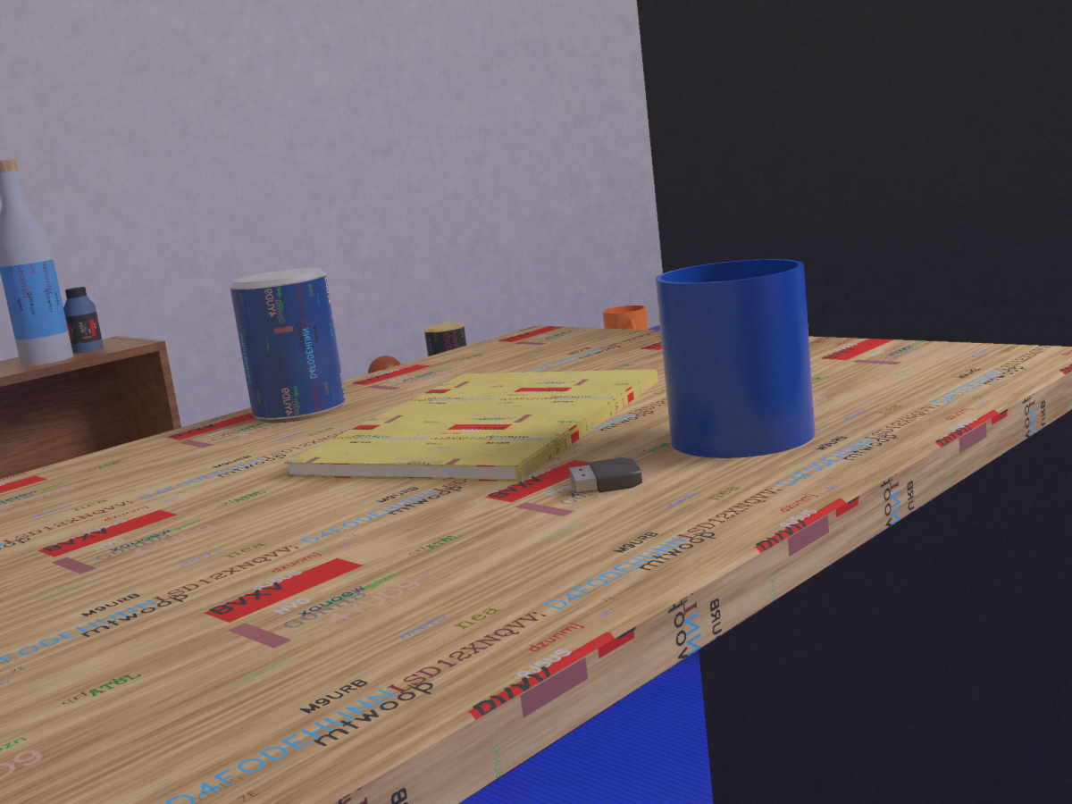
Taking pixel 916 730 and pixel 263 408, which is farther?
pixel 916 730

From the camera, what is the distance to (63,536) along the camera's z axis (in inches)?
27.25

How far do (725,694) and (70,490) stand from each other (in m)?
0.926

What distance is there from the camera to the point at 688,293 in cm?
67.3

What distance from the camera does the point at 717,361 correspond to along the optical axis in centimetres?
67.4

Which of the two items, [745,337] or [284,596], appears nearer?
[284,596]

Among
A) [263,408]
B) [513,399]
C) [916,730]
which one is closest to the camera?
[513,399]

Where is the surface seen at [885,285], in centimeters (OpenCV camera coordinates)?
(35.0, -11.7, 119.4)

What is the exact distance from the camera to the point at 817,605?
4.423 ft

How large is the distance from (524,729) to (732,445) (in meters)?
0.288

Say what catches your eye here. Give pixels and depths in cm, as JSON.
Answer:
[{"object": "can", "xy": [288, 345], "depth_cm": 90.2}, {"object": "plug", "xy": [607, 475], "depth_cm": 64.9}]

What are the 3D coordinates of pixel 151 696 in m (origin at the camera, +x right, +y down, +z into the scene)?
(-0.150, 0.115, 0.466)

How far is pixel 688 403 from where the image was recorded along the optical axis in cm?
69.3

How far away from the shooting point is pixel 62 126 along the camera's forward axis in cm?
361.3

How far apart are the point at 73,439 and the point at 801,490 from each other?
5.309 feet

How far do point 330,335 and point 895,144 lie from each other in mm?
588

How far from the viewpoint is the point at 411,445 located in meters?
0.764

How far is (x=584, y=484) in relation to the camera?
0.651m
